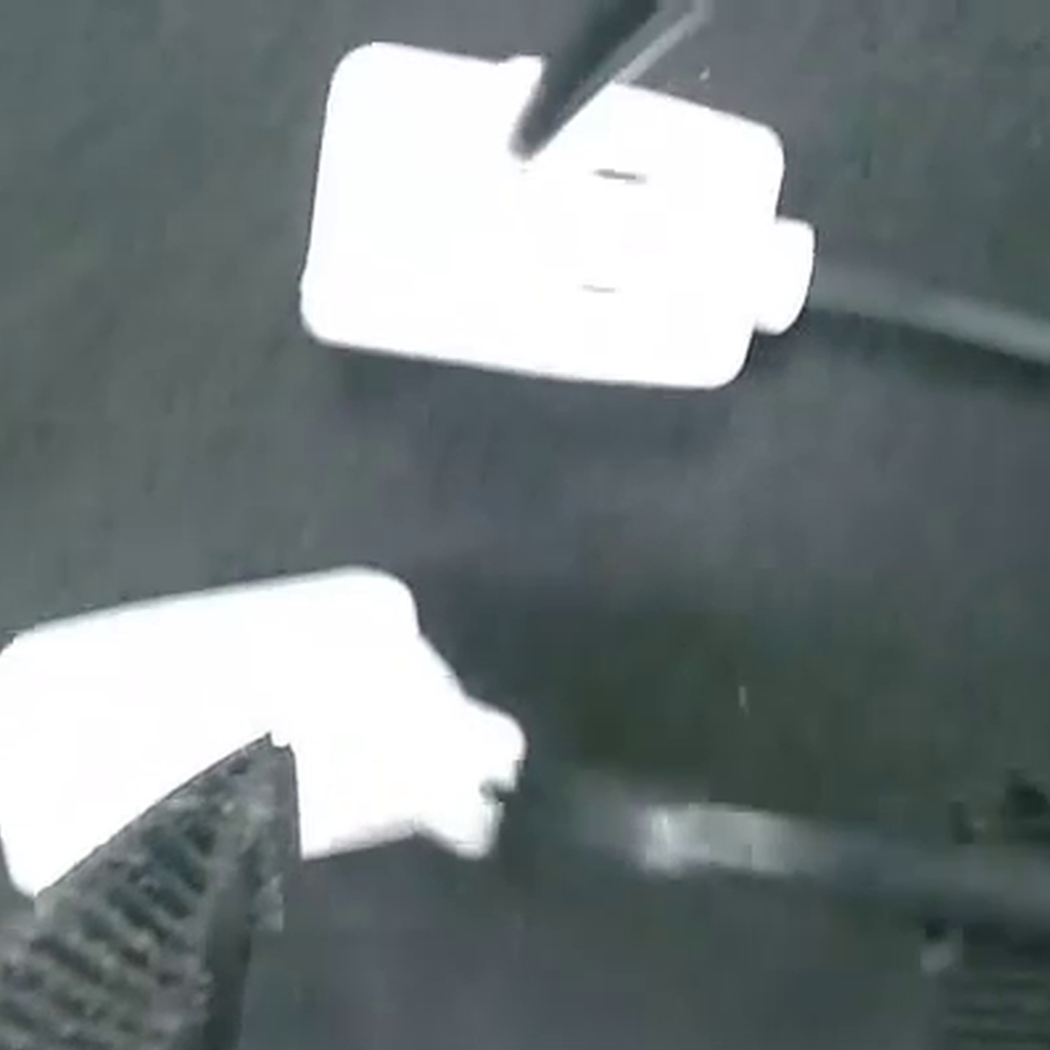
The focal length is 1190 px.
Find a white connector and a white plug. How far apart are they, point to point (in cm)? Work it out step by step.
White connector: at (93, 713), depth ≈ 13.8 cm
White plug: at (629, 257), depth ≈ 12.4 cm
Difference in the image plane ≈ 7.6 cm
Depth difference = 13.8 − 12.4 = 1.4 cm
Straight-line distance = √(difference in the image plane² + depth difference²) = √(7.6² + 1.4²) = 7.7 cm
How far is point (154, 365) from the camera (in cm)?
14.5
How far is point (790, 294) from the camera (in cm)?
13.2
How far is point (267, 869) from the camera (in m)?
0.12
